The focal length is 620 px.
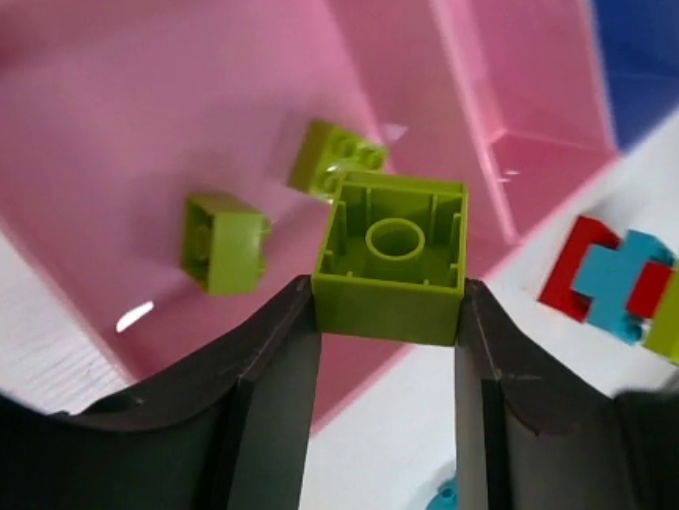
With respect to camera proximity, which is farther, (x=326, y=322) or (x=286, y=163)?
(x=286, y=163)

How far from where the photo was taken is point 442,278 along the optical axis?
0.143m

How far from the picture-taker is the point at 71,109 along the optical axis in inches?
8.65

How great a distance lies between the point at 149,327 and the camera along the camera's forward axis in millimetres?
258

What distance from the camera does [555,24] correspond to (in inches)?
10.14

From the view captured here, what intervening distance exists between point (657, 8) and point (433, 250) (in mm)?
233

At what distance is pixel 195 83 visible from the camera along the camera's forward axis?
0.781ft

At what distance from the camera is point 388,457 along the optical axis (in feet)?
1.169

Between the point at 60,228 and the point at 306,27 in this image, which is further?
the point at 306,27

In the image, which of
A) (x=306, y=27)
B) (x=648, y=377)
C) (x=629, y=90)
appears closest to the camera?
(x=306, y=27)

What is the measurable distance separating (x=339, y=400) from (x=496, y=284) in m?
0.172

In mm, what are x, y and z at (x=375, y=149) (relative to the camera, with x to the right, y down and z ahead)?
(16, -45, 263)

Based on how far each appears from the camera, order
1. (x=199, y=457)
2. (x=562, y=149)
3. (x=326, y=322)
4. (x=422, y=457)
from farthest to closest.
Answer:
(x=422, y=457) → (x=562, y=149) → (x=326, y=322) → (x=199, y=457)

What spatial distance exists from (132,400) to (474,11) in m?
0.270

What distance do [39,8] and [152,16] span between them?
36 mm

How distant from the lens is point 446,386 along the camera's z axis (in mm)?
366

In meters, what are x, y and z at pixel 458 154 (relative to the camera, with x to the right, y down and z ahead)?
(0.048, -0.041, 0.245)

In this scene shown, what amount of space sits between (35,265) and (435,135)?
15.4cm

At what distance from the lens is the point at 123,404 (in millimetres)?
76

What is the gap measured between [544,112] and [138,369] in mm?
218

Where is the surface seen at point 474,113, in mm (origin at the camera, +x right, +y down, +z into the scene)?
(51, -53, 226)

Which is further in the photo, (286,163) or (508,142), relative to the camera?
(508,142)

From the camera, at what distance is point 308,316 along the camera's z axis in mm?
131
